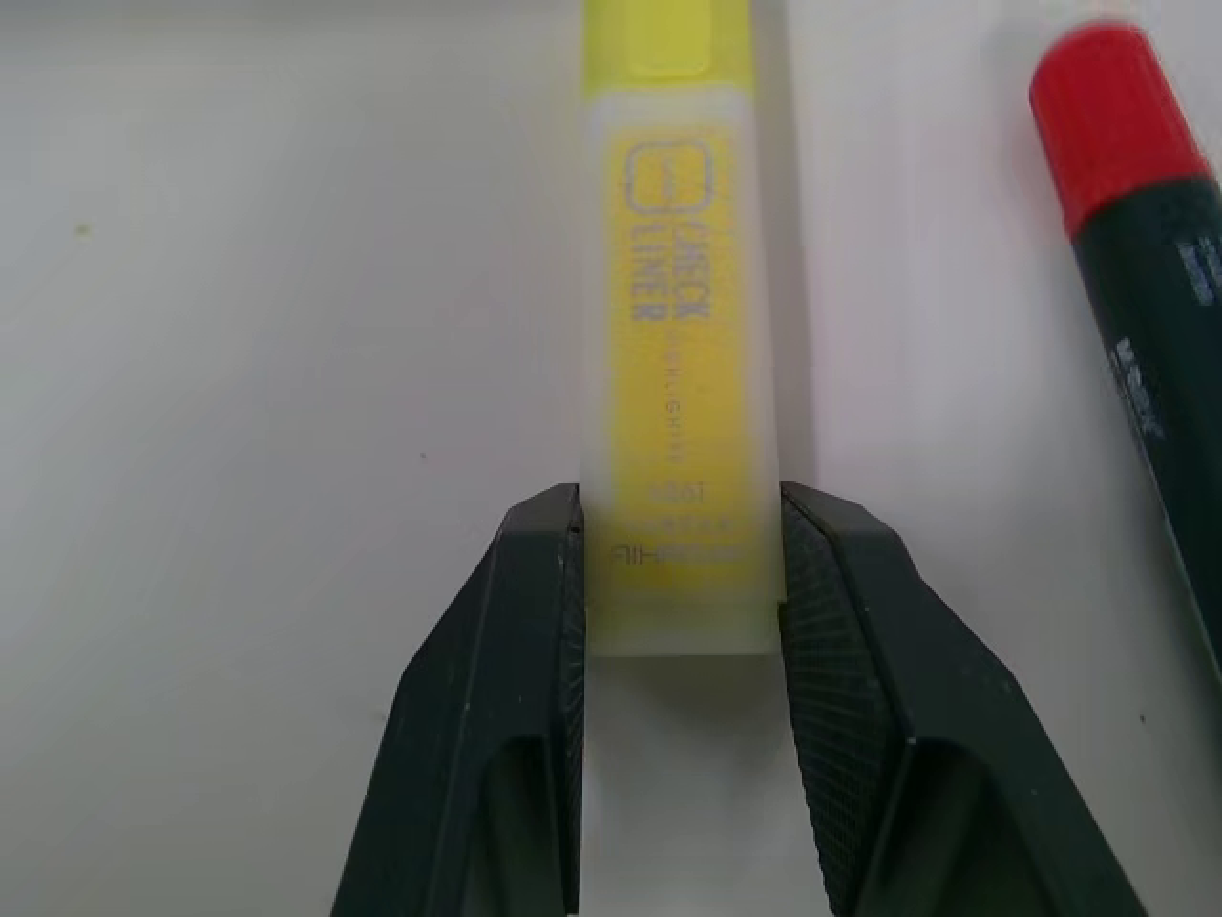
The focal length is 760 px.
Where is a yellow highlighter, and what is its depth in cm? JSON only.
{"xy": [680, 488], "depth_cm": 8.5}
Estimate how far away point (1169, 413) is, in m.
0.093
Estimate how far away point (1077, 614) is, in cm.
9.5
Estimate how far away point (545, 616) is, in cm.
6.7
